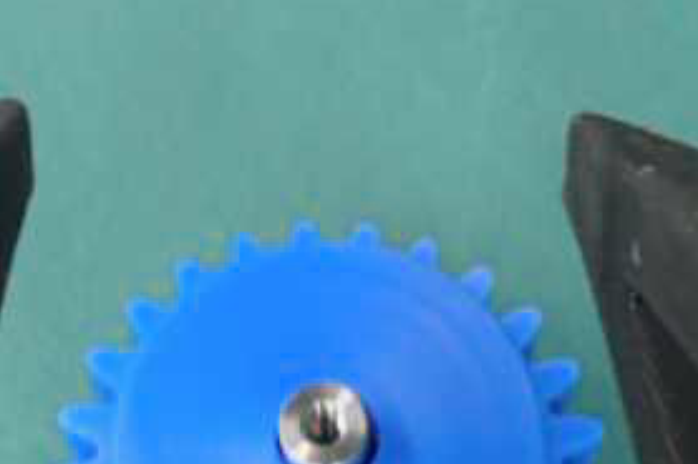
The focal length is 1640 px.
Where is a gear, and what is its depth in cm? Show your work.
Position in the image: (323, 447)
Edge pixels: (64, 427), (600, 427)
Apparent size = 600 - 64 = 536 px
Physical size ≈ 7.7 cm
Distance from the camera = focal length · physical size / apparent size = 1640 · 7.7 / 536 = 23.6 cm
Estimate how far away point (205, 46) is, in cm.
30.6
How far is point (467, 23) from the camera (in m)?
0.307
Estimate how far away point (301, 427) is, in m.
0.217
